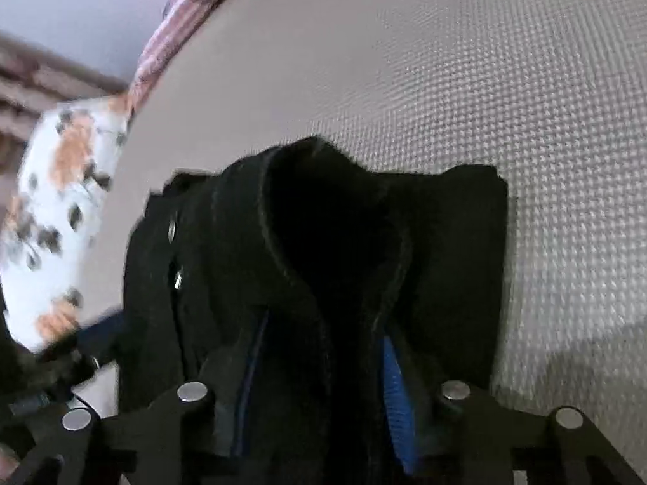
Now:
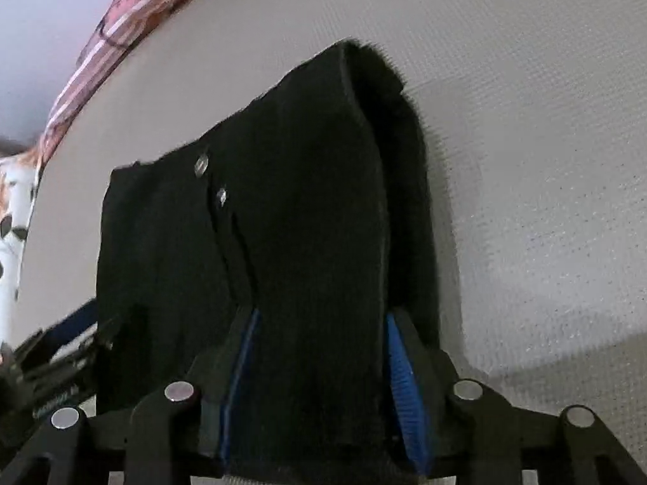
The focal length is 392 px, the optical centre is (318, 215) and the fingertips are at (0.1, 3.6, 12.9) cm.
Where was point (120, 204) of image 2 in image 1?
[139, 226]
